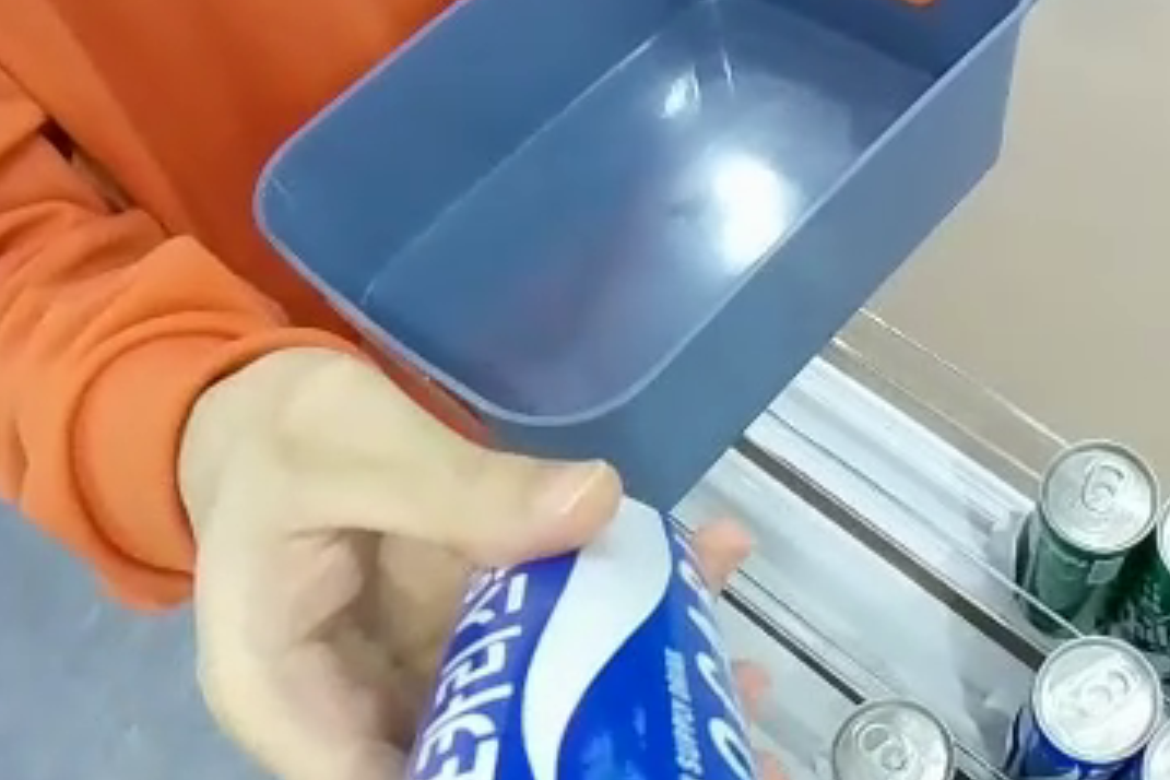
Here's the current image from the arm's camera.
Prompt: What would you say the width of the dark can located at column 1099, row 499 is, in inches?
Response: 1.8in

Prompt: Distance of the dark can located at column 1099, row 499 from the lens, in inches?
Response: 18.8in

